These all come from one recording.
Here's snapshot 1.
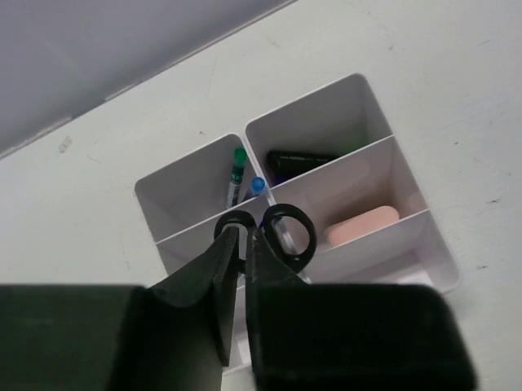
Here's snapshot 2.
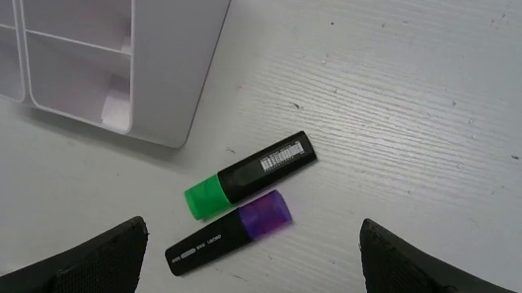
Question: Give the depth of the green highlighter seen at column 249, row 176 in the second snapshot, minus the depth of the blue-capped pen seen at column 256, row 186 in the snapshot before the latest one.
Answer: 61 mm

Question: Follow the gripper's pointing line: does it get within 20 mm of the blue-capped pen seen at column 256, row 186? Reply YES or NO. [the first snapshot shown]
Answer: NO

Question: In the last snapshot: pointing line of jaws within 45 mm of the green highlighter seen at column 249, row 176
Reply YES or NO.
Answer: NO

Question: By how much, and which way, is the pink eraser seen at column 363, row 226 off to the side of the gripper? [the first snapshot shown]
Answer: Right 97 mm

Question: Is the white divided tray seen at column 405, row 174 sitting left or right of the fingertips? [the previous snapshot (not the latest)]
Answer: Right

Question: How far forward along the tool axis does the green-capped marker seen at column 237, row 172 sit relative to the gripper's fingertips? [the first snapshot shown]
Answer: 98 mm

